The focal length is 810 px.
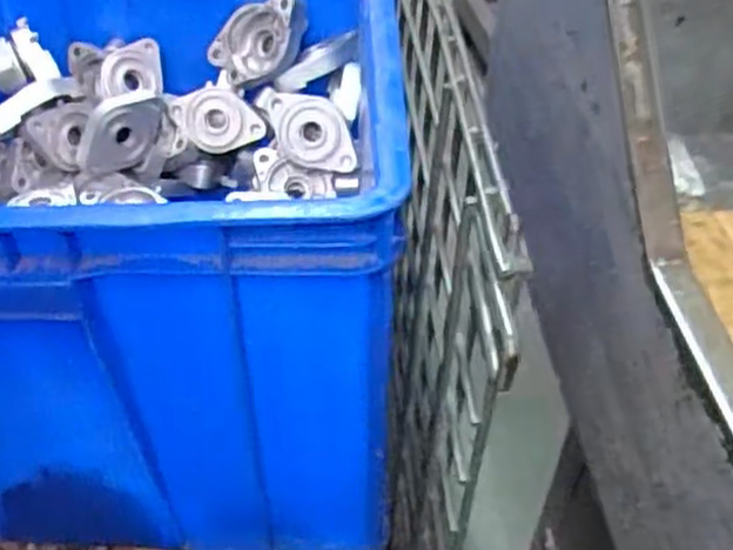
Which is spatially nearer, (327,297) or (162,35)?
(327,297)

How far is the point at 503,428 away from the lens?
4.112 feet

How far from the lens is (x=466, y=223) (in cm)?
40.0

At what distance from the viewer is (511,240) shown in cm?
35.5

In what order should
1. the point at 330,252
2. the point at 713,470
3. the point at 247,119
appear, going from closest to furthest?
the point at 713,470
the point at 330,252
the point at 247,119

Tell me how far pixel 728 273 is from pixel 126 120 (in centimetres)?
54.8

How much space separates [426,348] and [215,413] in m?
0.194

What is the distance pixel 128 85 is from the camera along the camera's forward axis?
2.535 ft

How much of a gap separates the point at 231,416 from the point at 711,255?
0.858ft

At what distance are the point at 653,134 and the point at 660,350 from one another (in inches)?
3.98

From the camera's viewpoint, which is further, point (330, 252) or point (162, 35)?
point (162, 35)

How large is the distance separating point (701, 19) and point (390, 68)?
1.131 feet

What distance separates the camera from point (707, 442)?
33.7 cm

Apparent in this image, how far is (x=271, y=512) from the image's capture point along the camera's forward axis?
515mm

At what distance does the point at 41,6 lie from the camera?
0.791 metres

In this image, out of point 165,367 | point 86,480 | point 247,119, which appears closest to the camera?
point 165,367

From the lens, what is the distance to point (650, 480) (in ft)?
1.297

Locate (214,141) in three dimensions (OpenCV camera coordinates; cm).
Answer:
(-15.3, -13.4, 80.3)

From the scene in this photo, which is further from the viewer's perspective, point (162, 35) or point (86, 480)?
point (162, 35)

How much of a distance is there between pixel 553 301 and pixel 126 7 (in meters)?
0.564

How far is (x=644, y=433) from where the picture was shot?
400mm

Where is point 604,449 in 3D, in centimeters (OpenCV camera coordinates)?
(12.3, 9.2, 45.8)

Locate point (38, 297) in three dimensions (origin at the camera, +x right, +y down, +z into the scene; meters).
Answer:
(-0.159, 0.011, 0.377)
